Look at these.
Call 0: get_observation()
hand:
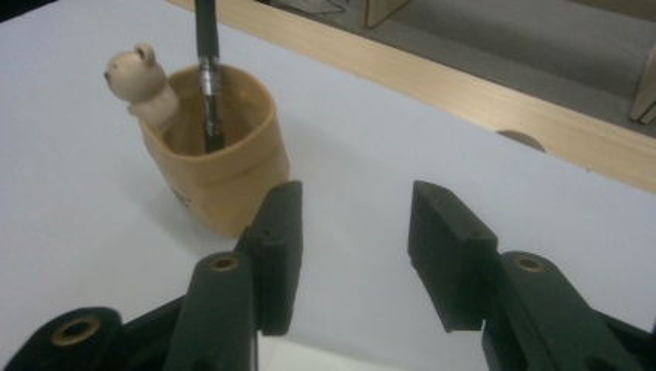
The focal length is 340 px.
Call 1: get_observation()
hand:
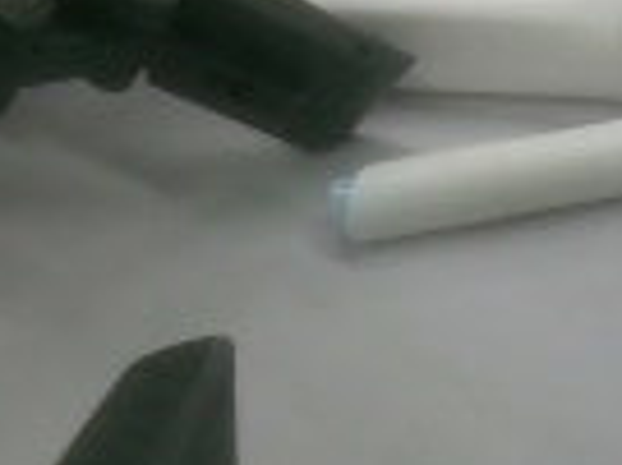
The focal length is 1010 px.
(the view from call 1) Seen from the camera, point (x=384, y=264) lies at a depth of 6.6 in.
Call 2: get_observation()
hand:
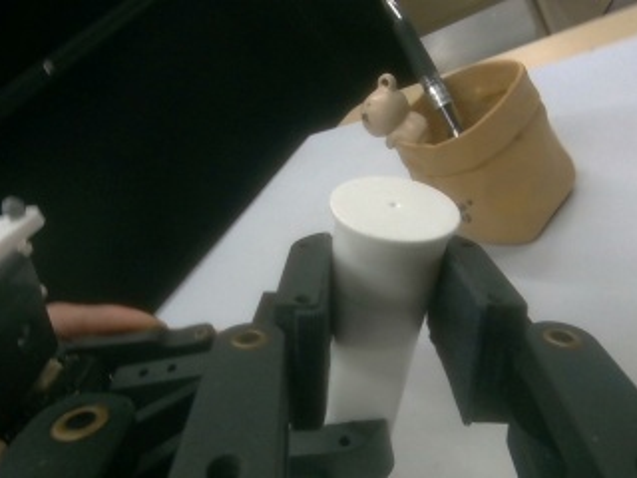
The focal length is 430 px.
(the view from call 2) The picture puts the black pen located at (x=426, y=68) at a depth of 9.6 in.
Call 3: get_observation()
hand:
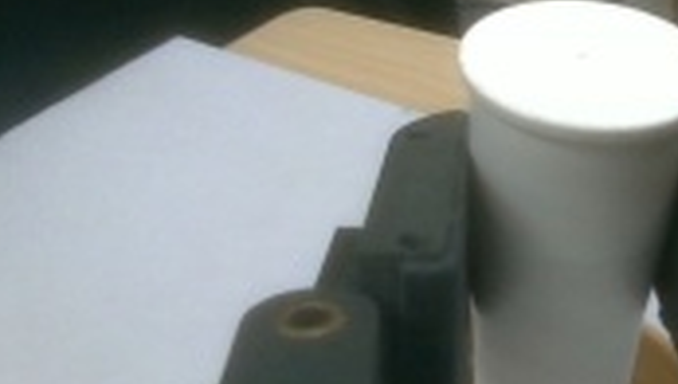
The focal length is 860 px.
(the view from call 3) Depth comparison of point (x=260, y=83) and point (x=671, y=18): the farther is point (x=671, y=18).
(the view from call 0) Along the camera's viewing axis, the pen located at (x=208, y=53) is 7.4 in out.
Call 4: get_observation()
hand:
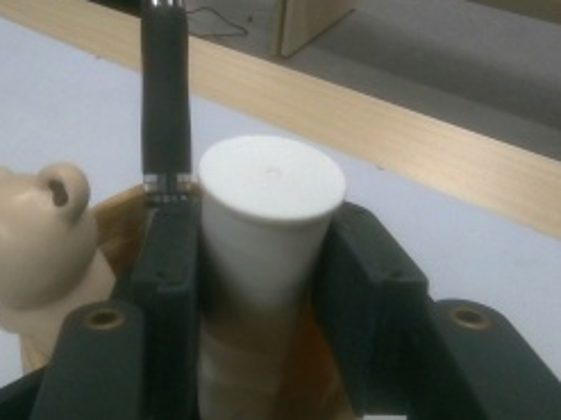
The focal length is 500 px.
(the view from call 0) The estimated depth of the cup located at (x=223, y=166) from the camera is 6.4 in.
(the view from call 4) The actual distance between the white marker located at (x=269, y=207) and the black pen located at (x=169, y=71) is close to 2.1 in.
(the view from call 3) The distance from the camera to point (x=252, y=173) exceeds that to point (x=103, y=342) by 2.7 in.
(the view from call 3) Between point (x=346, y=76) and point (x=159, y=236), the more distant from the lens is point (x=346, y=76).
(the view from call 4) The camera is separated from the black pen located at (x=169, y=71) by 4.4 in.
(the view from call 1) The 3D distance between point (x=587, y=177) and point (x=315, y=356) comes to 2.1 in.
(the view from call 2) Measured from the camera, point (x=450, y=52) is 84.8 in away.
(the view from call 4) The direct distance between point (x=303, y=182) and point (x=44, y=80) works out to 10.7 in.
